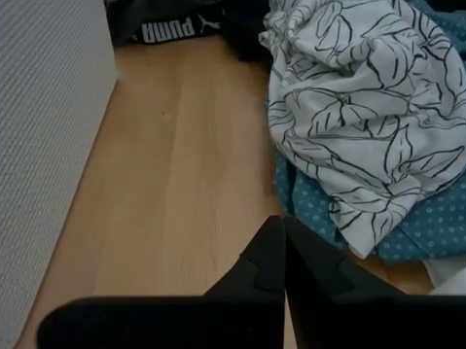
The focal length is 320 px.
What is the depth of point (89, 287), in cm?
20.0
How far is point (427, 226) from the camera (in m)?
0.226
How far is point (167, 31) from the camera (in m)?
0.437
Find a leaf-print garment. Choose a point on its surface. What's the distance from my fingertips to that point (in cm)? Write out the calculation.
Where the fingertips would meet: at (285, 231), depth ≈ 11.0 cm
Leaf-print garment: at (376, 122), depth ≈ 22.4 cm
Ahead = object depth - fingertip depth = 22.4 - 11.0 = 11.4 cm
Right of the fingertips ≈ 7.5 cm
Down from the fingertips ≈ -5.8 cm
Straight-line distance = sqrt(ahead^2 + right^2 + down^2) = sqrt(11.4^2 + 7.5^2 + (-5.8)^2) = 14.8 cm
